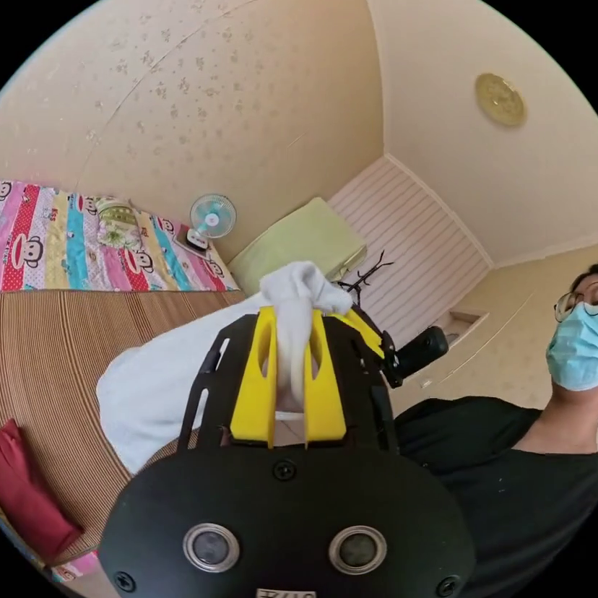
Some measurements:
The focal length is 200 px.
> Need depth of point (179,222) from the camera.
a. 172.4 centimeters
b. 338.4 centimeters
a.
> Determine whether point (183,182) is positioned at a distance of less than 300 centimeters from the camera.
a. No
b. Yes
b.
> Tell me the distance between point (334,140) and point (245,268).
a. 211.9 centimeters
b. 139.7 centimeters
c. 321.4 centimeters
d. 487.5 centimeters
a.
